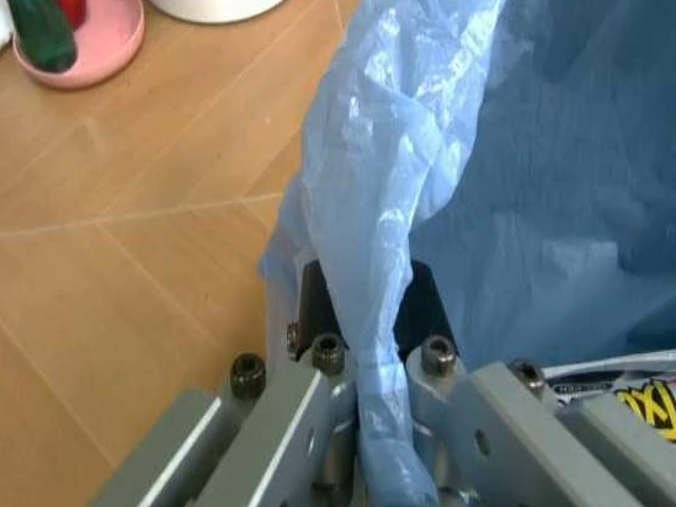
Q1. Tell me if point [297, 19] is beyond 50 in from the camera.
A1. no

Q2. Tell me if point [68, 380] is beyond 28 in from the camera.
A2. no

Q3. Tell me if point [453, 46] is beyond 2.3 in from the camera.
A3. yes

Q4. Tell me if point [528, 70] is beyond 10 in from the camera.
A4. no

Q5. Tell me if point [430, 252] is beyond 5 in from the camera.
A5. yes

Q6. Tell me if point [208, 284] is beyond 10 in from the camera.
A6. yes

